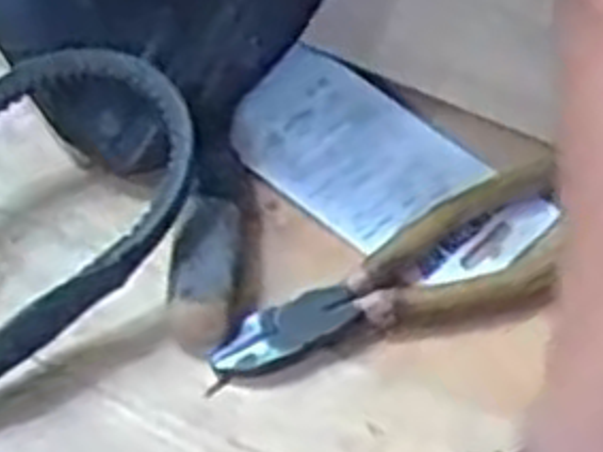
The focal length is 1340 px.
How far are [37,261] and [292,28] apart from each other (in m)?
0.141

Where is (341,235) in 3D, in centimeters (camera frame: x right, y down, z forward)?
(1.6, 0.4, 53.8)

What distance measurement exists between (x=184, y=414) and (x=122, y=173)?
4.62 inches

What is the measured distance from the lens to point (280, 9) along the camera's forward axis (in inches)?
21.29

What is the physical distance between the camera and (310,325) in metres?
0.494

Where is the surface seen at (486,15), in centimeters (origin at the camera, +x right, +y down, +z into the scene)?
(7.6, -8.6, 55.7)

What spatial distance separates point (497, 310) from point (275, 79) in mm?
134

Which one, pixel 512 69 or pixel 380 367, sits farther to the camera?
pixel 512 69

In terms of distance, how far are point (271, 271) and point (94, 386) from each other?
8.8 centimetres

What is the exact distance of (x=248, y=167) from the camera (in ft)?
1.813

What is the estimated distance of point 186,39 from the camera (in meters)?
0.540

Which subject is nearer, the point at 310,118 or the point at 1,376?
the point at 1,376

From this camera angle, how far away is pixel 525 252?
535mm

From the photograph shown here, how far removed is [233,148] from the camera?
55.3 centimetres

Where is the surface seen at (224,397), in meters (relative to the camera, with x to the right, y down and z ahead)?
(-0.028, 0.062, 0.480)

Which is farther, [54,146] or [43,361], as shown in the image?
[54,146]

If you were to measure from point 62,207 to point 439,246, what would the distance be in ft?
0.494

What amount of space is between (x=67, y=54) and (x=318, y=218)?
121mm

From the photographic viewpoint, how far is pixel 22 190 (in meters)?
0.539

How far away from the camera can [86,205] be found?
0.534 m

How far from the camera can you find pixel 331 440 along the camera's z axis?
477 millimetres
